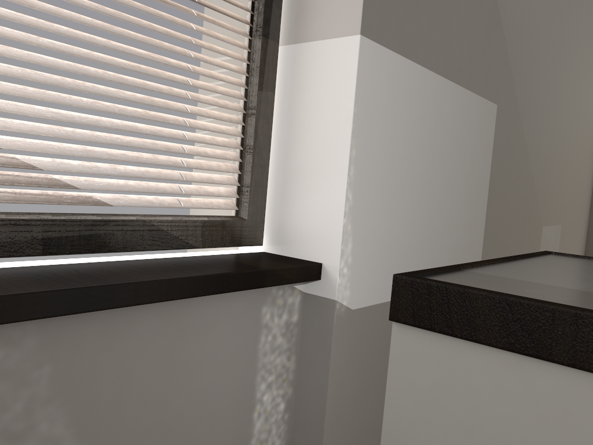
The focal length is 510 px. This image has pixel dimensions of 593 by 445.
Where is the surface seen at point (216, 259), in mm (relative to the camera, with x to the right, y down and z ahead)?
(-211, 97, 1353)

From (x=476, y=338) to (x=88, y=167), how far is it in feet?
3.06

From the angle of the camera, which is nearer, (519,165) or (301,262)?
(301,262)

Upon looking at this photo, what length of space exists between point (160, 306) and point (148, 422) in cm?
25

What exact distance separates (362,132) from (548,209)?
211cm

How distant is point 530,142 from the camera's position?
8.68 feet

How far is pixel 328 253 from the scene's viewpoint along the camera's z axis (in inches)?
56.5

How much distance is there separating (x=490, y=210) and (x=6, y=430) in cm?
201

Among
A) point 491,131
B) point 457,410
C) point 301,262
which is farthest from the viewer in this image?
point 491,131

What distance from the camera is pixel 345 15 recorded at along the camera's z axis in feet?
4.60

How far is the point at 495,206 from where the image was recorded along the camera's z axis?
92.0 inches

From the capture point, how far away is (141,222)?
1.22m

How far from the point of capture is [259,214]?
1.53 metres

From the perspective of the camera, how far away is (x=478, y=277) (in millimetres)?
641

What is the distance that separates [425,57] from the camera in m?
1.66

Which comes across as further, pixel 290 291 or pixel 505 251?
pixel 505 251

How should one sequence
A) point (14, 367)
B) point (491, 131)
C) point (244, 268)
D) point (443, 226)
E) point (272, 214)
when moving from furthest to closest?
point (491, 131)
point (443, 226)
point (272, 214)
point (244, 268)
point (14, 367)

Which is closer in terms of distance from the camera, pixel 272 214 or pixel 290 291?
pixel 290 291

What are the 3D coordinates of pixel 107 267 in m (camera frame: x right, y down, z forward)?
(-0.41, 0.10, 1.10)

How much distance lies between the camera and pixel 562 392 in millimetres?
474

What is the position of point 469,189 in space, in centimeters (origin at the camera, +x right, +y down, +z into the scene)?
(70, -13, 208)

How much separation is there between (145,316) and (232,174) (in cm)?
71

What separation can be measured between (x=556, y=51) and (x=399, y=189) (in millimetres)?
1832
